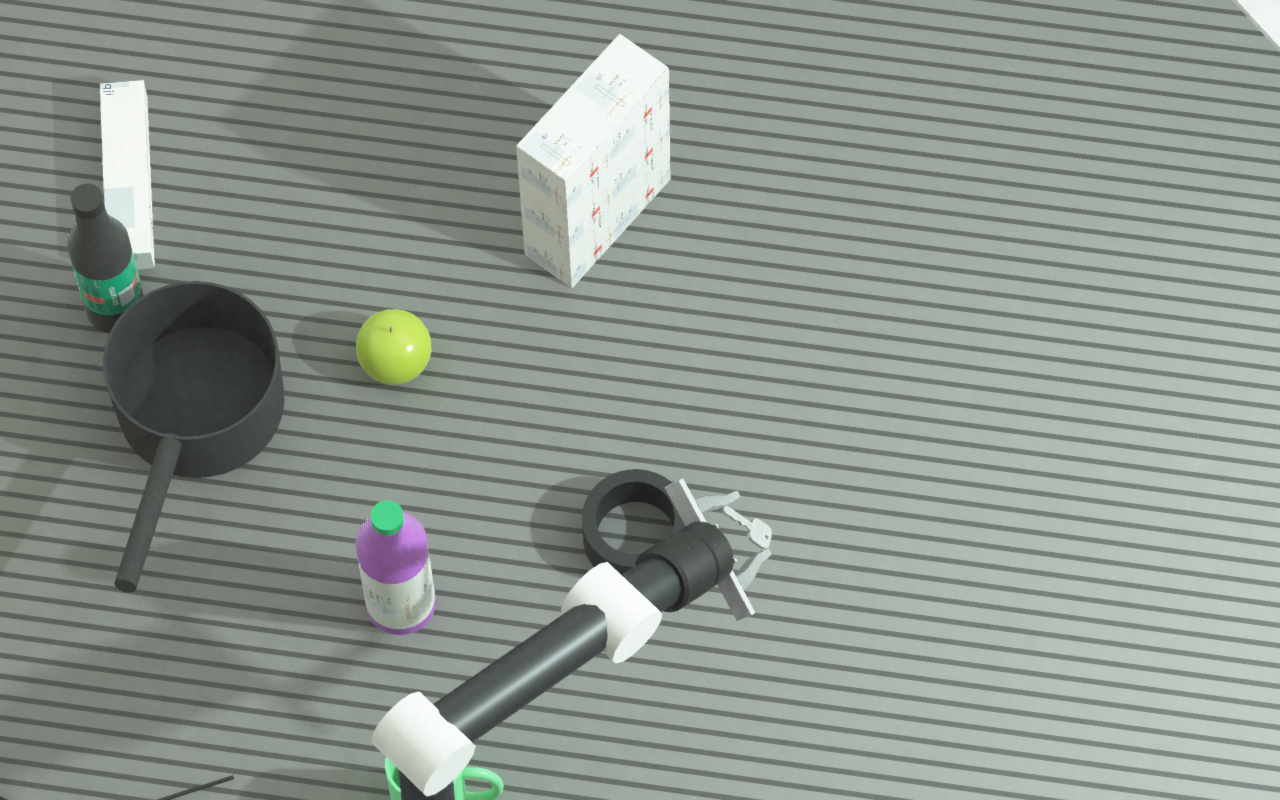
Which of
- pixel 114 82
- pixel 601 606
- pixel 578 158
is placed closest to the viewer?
pixel 601 606

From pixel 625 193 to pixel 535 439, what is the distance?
260mm

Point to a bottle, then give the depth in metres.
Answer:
[101,259], 4.349 metres

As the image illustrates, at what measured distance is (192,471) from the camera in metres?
4.399

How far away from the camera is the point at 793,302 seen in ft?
14.720

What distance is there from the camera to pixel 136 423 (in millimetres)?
4335

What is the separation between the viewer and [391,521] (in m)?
4.162

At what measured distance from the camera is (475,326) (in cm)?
448.0

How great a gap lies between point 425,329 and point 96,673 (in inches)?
18.27

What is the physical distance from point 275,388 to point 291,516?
0.420 feet

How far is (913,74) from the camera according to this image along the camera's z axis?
459.5 centimetres

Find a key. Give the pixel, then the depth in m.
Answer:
(754, 527), 4.041 m

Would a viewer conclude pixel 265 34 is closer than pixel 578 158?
No

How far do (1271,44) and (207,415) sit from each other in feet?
3.755

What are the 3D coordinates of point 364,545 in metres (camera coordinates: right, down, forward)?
(-0.256, 0.135, 4.204)

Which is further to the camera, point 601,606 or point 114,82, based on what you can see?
point 114,82

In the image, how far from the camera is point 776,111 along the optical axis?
4.579 meters

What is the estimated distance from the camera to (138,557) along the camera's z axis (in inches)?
167.29

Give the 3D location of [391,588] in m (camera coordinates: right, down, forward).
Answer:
(-0.233, 0.177, 4.236)
